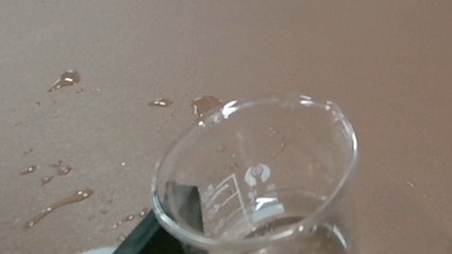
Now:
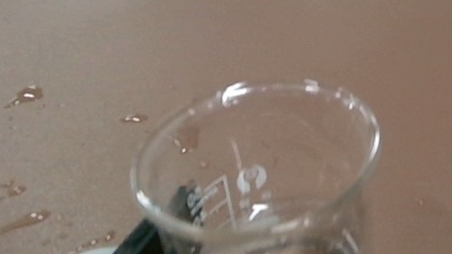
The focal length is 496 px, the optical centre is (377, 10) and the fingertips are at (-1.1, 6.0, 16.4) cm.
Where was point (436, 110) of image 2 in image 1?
[436, 97]
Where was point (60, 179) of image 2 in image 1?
[100, 160]
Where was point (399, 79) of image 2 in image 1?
[403, 65]
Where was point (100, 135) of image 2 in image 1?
[131, 119]
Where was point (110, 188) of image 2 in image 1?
[142, 169]
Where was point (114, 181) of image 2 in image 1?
[145, 163]
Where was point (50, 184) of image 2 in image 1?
[91, 165]
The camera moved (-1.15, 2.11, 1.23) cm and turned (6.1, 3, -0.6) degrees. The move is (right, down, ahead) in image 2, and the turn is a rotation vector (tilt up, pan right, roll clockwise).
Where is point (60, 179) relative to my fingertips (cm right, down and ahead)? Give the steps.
Match in image 1: (100, 160)
Lens distortion: small
With the camera's turn undone = (100, 160) rotated by (-6.1, -3, 0.6) degrees = (51, 222)
Disparity in y = 222 - 179 = 43 px
Pixels from centre = 222 - 10 = 212 px
Depth = (focal length × move down - pixels from centre × move ahead) / disparity = (496 × 2.11 - 212 × 1.23) / 43 = (1046.56 - 260.76) / 43 = 785.8 / 43 = 18.3 cm
Right of the camera = (x - centre x) × depth / focal length = (60 - 377) × 18.3 / 496 = -11.7 cm
Down from the camera = (y - centre y) × depth / focal length = (179 - 10) × 18.3 / 496 = 6.2 cm
From the fingertips = (right, down, depth) - fingertips = (-11.7, 6.2, 18.3) - (-1.1, 6.0, 16.4) = (-10.6, 0.2, 1.9) cm
Between the fingers? no
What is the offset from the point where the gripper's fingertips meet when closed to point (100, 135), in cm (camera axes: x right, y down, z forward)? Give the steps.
Match in image 1: (131, 119)
Lens distortion: small
With the camera's turn undone = (131, 119) rotated by (-6.1, -3, 0.6) degrees = (88, 177)
Disparity in y = 177 - 135 = 42 px
Pixels from centre = 177 - 10 = 167 px
Depth = (focal length × move down - pixels from centre × move ahead) / disparity = (496 × 2.11 - 167 × 1.23) / 42 = (1046.56 - 205.41) / 42 = 841.15 / 42 = 20.0 cm
Right of the camera = (x - centre x) × depth / focal length = (100 - 377) × 20.0 / 496 = -11.2 cm
Down from the camera = (y - centre y) × depth / focal length = (135 - 10) × 20.0 / 496 = 5.0 cm
From the fingertips = (right, down, depth) - fingertips = (-11.2, 5.0, 20.0) - (-1.1, 6.0, 16.4) = (-10.1, -1.0, 3.6) cm
Between the fingers? no
